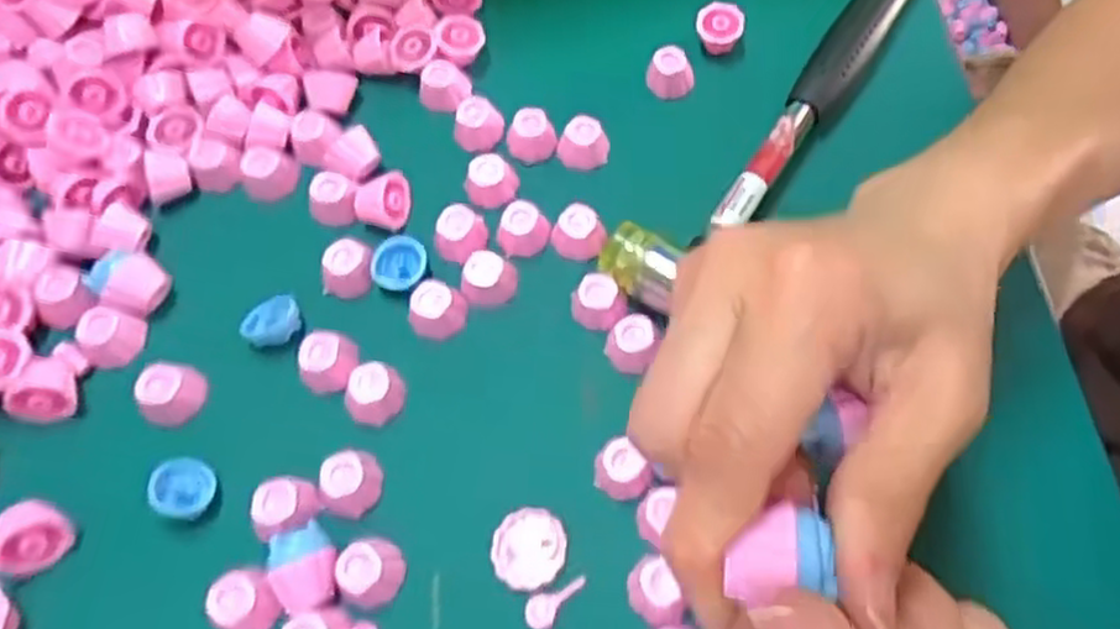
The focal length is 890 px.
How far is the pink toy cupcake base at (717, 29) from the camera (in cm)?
39.1
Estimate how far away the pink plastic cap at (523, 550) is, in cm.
28.9
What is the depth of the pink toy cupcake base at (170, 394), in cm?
30.5
